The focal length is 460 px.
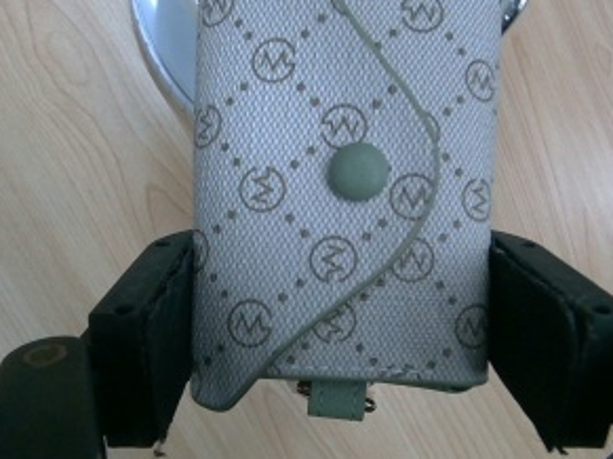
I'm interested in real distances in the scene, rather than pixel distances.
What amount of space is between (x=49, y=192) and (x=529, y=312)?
0.651 feet

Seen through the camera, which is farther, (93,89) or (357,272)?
(93,89)

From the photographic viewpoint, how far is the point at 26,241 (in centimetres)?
19.9

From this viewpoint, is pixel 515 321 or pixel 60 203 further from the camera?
pixel 60 203

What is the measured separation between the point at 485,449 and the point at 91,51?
1.006 feet

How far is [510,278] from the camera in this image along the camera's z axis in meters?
0.080

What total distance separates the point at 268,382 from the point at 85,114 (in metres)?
0.156

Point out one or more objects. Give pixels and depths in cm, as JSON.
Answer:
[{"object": "white bowl", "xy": [154, 51], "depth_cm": 19.6}, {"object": "grey monogram snap pouch", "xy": [340, 137], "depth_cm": 8.0}]

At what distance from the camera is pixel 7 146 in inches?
7.69

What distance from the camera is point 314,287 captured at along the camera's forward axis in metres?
0.081

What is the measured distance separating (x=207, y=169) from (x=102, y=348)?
0.034 meters

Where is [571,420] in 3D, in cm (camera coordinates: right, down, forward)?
(3.9, 2.8, 6.8)

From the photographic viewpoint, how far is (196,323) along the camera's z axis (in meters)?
0.083

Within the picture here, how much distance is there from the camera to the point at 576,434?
2.69 inches

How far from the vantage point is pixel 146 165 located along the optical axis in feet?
0.696

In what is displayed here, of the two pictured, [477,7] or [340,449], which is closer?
[477,7]

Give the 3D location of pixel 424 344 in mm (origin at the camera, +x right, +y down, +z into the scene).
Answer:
(21, 21, 82)

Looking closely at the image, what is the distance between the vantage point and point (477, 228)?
0.083 meters
